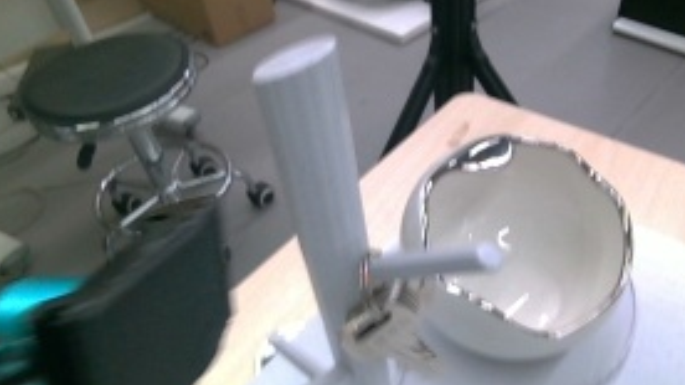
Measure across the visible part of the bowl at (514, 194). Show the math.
Real size: about 12.8 cm
Edges: (516, 137), (516, 358)
Size in the image = 358 - 137 = 221 px
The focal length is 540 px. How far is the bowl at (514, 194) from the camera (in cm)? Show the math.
Depth = focal length * real size / size in the image = 540 * 12.8 / 221 = 31.3 cm
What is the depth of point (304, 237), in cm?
14.9
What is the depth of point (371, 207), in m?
0.47
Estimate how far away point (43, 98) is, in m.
0.98
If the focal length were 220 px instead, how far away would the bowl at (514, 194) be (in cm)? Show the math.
Depth = focal length * real size / size in the image = 220 * 12.8 / 221 = 12.7 cm
